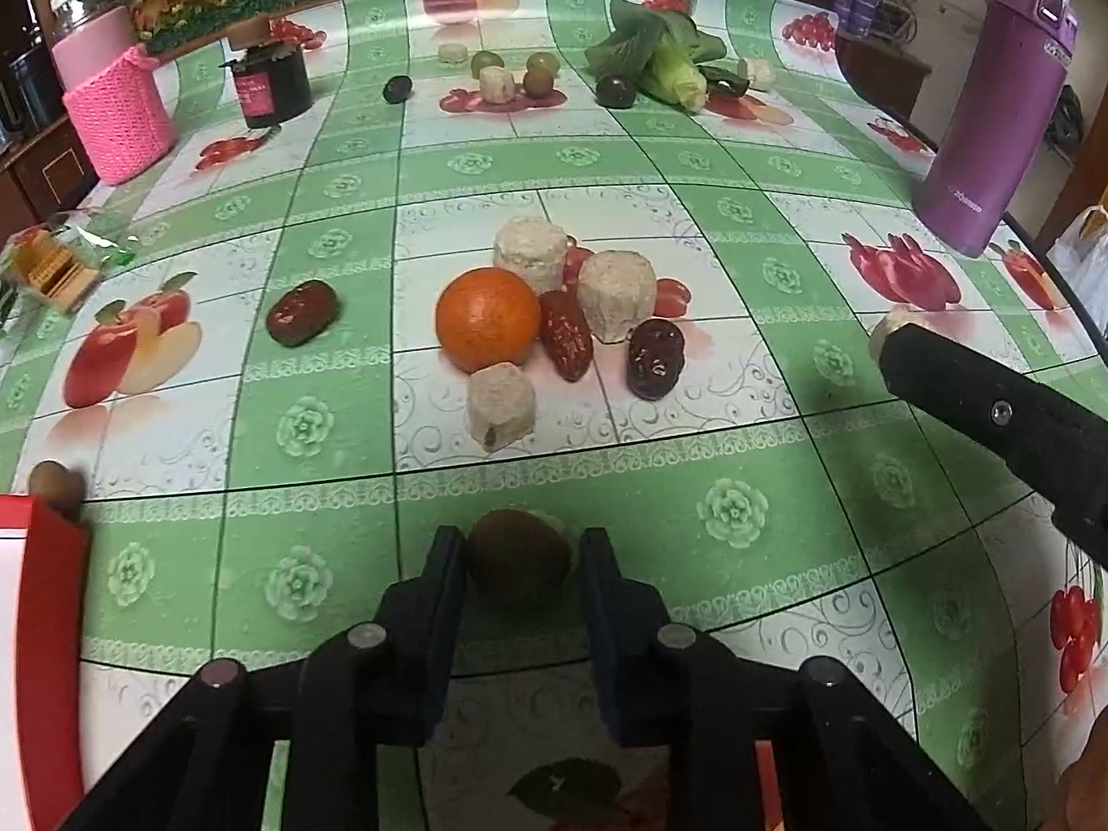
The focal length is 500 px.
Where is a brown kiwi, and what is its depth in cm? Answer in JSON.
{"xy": [520, 567], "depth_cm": 11.4}
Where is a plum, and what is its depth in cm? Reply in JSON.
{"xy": [615, 90], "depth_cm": 27.9}
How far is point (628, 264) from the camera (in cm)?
16.2
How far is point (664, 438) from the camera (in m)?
0.150
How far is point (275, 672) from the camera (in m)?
0.073
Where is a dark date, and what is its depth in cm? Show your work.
Pixel: (656, 359)
Opposite edges: (655, 318), (655, 401)
Size in pixels = 401 − 318 = 83 px
Actual size ≈ 2.6 cm
Distance from the camera = focal length × actual size / size in pixels = 500 × 2.6 / 83 = 15.7 cm
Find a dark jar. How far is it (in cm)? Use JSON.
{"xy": [275, 85], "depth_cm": 27.4}
